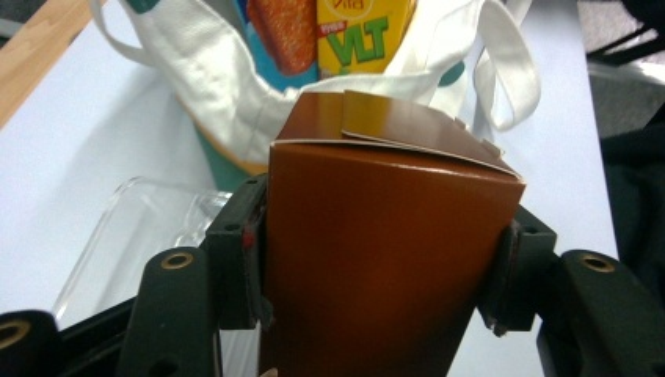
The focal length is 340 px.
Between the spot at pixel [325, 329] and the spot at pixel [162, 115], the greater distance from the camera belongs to the spot at pixel [162, 115].
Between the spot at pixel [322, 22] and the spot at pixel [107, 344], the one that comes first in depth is the spot at pixel [107, 344].
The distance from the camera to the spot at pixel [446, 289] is 8.2 cm.
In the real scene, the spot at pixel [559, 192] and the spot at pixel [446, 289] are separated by 24.6 cm, point to point.
